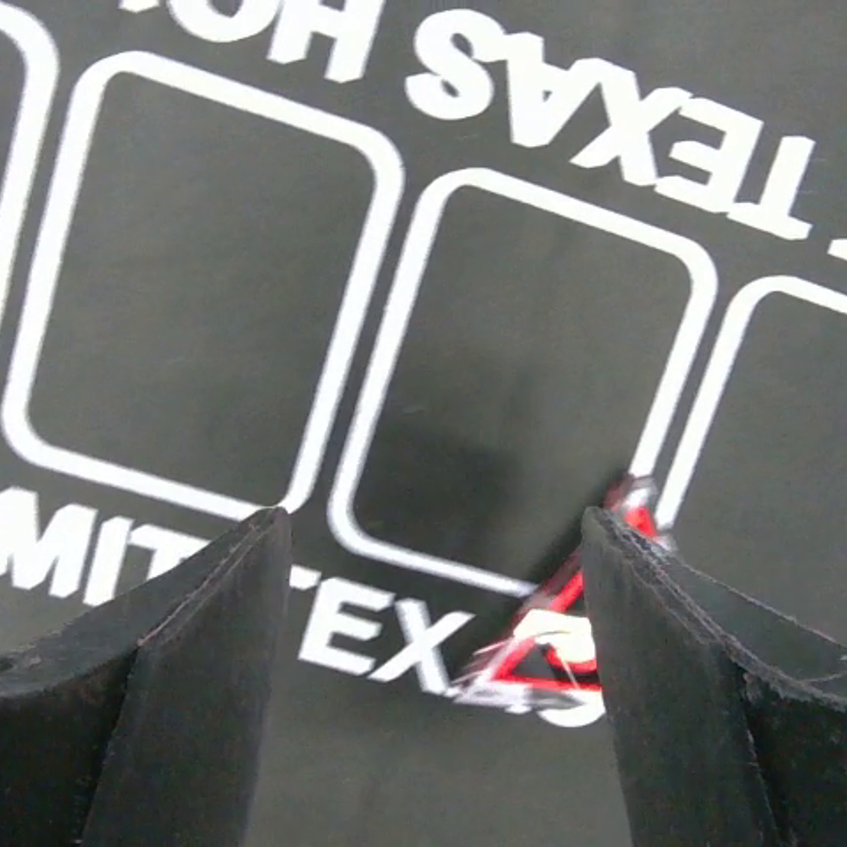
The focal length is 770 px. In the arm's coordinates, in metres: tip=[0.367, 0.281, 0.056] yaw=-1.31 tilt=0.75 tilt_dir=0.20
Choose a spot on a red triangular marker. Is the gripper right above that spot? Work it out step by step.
Red triangular marker: pixel (554, 620)
Going straight down, the gripper lands at: (423, 530)
Gap right in the picture ≈ 0.033 m
Gap up in the picture ≈ -0.022 m
Picture right, in the arm's axes = (cos(yaw), sin(yaw)) = (cos(-1.31), sin(-1.31)) = (0.258, -0.966)
Picture up, in the arm's axes = (-sin(yaw), cos(yaw)) = (0.966, 0.258)
Move = gap right × picture right + gap up × picture up = 0.033 × (0.258, -0.966) + (-0.022) × (0.966, 0.258) = (-0.013, -0.038) m
New position = tip + move = (0.367, 0.281) + (-0.013, -0.038) = (0.354, 0.243) m
Distance to move = √((-0.013)² + (-0.038)²) = 0.040 m
Lined up (within 0.02 m)? 0.040 ≥ 0.02, so no
